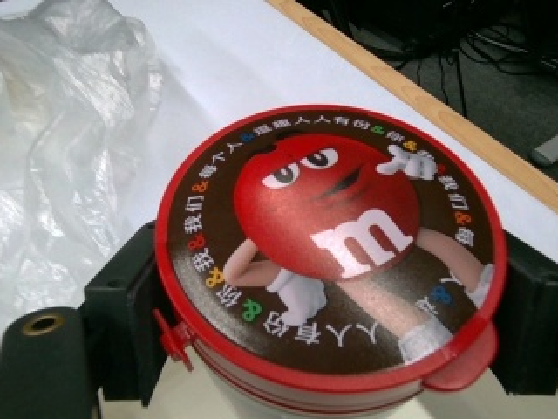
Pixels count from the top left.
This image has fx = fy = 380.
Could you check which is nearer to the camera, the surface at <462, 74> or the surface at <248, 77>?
surface at <248, 77>
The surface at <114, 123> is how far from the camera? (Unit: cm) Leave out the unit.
21.5
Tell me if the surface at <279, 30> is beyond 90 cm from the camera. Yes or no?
no
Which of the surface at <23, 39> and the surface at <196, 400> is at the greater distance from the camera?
surface at <23, 39>
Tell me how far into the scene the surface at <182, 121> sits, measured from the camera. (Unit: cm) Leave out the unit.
32.5
